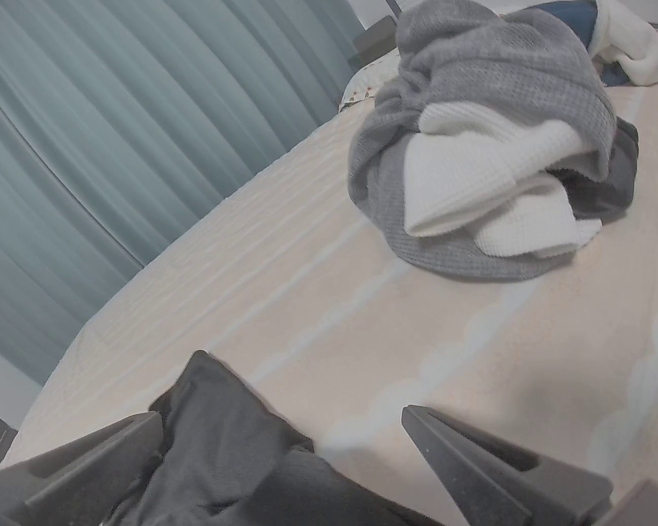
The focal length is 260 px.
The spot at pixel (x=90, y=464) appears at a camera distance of 3.6 cm.
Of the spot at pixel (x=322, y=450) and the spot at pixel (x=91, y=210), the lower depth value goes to the spot at pixel (x=322, y=450).
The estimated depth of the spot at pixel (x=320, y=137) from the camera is 76.3 cm.
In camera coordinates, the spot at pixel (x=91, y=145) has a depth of 88.9 cm.
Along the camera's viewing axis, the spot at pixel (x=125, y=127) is 92.9 cm out.
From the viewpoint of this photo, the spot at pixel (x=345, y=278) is 20.8 cm away.
